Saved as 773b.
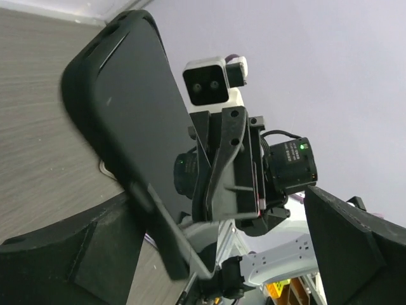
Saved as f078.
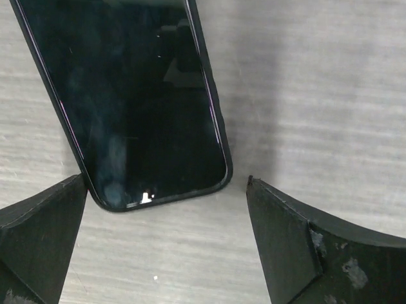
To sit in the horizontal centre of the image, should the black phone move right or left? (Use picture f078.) Right.
